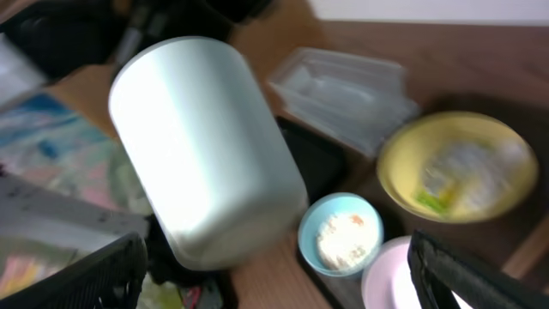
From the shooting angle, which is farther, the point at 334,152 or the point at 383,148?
the point at 334,152

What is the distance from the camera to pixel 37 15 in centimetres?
21.9

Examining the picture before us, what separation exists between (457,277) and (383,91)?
0.53 metres

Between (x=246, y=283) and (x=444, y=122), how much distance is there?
1.386 ft

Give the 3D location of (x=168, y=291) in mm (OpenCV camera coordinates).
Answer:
(-183, 244, 488)

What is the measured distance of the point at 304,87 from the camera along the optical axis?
73.7 cm

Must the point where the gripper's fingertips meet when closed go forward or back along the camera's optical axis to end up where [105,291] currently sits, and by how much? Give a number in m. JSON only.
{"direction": "back", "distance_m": 0.017}

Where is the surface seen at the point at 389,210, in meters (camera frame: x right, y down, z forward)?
(0.177, 0.087, 0.419)

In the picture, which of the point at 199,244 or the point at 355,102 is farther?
the point at 355,102

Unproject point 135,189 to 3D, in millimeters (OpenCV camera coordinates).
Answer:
(-493, 131, 1005)

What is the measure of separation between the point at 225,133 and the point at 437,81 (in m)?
0.56

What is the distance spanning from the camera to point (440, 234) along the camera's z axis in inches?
14.18

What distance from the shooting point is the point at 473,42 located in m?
0.54

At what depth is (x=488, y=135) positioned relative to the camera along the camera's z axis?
0.40 metres

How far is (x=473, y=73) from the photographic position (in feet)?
1.63

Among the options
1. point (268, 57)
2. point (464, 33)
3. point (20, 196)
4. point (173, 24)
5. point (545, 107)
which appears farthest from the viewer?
point (268, 57)

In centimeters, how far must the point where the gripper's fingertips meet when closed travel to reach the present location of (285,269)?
39.2

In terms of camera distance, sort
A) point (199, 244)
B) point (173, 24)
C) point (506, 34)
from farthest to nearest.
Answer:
point (506, 34)
point (173, 24)
point (199, 244)

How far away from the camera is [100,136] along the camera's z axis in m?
0.92

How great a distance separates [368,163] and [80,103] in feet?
2.75

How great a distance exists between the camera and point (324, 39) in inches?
35.35

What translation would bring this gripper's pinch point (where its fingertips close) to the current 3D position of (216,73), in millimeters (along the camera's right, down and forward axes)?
(-24, -69, 25)

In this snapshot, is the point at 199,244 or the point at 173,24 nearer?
the point at 199,244

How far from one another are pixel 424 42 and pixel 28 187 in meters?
0.77

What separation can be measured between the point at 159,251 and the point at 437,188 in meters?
0.41

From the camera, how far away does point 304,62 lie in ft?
2.32

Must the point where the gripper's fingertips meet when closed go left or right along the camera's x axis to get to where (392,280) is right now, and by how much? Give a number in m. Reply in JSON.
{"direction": "right", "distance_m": 0.149}
